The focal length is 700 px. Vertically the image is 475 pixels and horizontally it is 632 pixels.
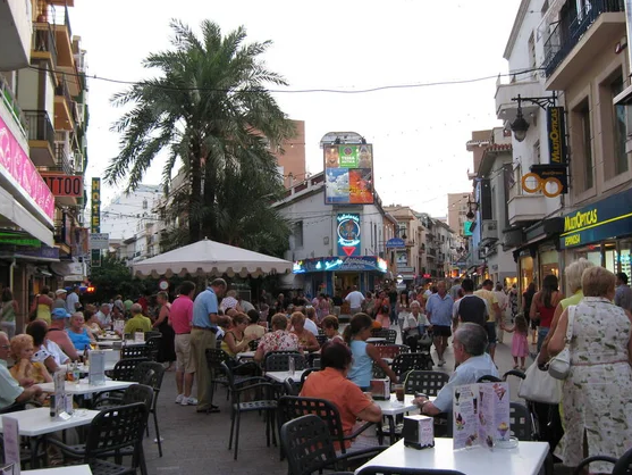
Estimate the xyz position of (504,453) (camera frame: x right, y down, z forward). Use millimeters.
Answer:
(1051, 1206, 3915)

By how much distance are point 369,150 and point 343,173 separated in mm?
2498

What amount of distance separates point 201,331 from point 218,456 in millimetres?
3050

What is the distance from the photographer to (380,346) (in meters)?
10.2

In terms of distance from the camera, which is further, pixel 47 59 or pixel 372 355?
pixel 47 59

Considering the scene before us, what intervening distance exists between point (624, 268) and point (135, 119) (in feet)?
51.3

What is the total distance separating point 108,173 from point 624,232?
1578 centimetres

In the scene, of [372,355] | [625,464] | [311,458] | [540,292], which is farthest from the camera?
[540,292]

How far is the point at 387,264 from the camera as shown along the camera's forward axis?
57.8m

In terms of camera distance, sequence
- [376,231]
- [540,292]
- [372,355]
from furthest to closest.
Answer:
[376,231] → [540,292] → [372,355]

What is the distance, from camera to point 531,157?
2288 centimetres

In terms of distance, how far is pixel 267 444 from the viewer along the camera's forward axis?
7988 millimetres

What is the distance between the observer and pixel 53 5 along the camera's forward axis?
28.7m

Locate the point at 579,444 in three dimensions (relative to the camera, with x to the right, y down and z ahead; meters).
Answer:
(1.98, 1.56, 5.27)

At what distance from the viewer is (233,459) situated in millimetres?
7386

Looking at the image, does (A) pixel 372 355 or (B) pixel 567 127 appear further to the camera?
(B) pixel 567 127

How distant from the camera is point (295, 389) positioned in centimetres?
690

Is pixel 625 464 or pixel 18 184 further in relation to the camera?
pixel 18 184

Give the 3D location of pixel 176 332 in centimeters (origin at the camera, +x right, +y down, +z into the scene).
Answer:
(-220, 149, 1103)

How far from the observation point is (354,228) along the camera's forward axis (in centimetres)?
4672

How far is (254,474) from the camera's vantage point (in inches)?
267

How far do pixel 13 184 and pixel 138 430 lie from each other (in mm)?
6927

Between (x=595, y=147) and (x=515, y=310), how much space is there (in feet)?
40.9
